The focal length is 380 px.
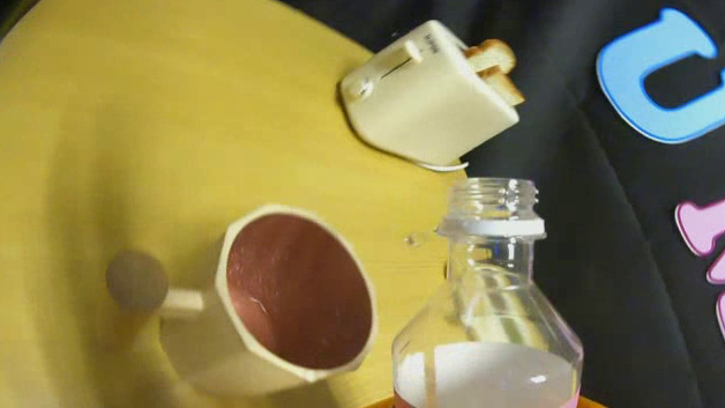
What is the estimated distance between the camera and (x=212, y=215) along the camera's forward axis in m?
0.273

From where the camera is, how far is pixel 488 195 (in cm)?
10.0

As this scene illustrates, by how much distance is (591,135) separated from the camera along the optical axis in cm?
61.7

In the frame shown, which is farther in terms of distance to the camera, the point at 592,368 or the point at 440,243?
the point at 592,368

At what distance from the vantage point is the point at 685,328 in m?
0.455

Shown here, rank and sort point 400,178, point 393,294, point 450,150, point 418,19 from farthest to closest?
point 418,19
point 450,150
point 400,178
point 393,294

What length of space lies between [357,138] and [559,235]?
17.08 inches

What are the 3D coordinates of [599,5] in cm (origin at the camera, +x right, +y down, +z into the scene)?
(46.8, -54.7, 62.4)

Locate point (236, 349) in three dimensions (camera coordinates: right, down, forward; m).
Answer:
(-0.047, 0.053, 0.116)

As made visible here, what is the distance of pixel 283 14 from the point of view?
25.07 inches

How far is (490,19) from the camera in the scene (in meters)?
0.799

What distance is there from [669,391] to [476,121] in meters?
0.670

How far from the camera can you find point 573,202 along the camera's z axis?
62.6cm

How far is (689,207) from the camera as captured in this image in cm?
48.3

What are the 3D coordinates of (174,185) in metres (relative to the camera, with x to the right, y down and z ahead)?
(-0.149, -0.020, 0.269)

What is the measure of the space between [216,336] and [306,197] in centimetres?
23.8

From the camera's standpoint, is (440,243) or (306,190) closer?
(306,190)

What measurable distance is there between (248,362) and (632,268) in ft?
2.198

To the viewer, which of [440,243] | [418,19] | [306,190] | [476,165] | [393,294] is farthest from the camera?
[418,19]

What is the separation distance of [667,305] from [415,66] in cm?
62.0

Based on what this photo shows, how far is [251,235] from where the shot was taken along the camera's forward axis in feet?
0.502

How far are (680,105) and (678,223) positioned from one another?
27.0 cm
